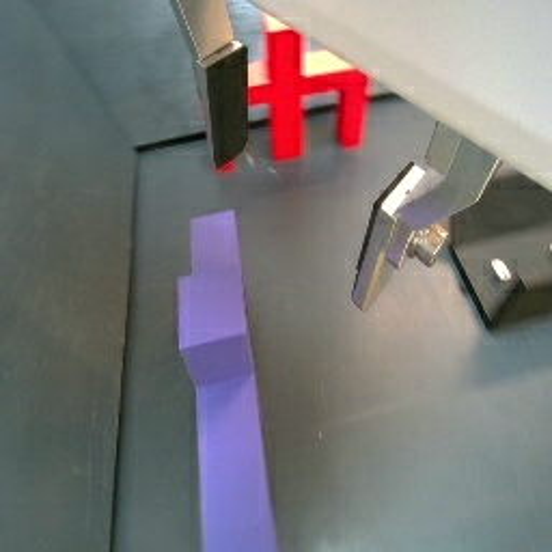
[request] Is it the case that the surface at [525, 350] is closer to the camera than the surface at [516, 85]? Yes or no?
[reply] No
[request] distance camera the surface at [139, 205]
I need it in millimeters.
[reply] Looks like 337 mm.
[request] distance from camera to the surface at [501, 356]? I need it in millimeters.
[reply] Approximately 242 mm.
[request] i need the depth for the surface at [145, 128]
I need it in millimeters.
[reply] 368 mm, roughly.
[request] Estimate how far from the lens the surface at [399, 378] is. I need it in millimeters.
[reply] Roughly 240 mm.
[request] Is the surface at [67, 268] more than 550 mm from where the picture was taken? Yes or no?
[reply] No
